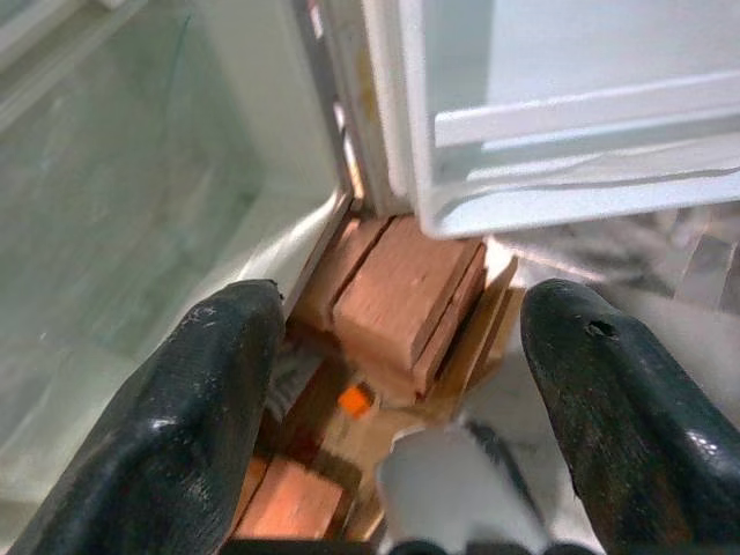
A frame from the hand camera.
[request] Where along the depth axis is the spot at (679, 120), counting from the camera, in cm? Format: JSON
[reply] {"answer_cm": 34.1}
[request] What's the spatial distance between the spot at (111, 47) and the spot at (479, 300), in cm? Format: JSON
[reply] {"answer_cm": 51.0}
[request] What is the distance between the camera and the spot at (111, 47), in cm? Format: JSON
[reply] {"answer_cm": 30.8}
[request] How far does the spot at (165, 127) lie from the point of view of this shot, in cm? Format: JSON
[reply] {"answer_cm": 37.7}
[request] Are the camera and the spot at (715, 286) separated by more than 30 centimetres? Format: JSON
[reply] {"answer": true}
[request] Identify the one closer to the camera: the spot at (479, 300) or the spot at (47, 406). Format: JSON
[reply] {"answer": "spot at (47, 406)"}
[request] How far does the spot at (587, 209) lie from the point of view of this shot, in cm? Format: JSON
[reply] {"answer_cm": 37.0}
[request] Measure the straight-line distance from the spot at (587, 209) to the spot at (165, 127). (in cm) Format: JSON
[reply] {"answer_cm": 34.1}
